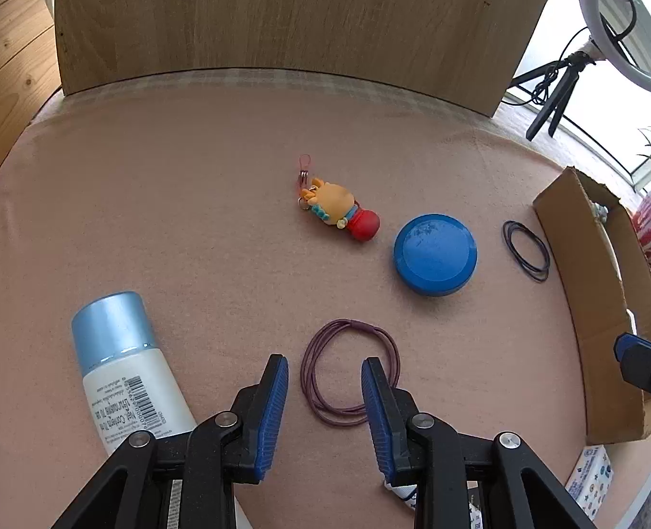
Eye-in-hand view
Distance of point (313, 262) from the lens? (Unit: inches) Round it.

about 7 inches

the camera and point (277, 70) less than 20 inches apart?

yes

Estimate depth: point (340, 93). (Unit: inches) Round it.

about 10 inches

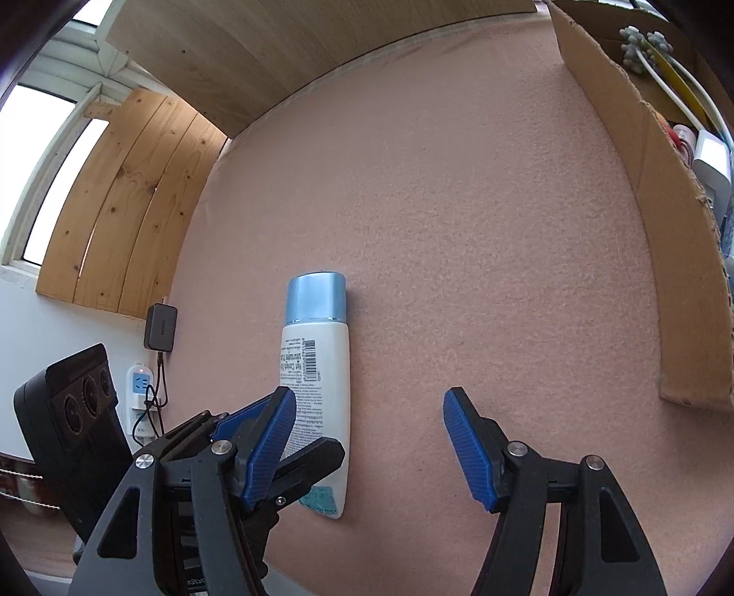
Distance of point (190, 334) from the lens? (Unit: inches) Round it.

about 12 inches

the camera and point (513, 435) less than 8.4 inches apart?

yes

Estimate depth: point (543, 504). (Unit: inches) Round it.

about 2 inches

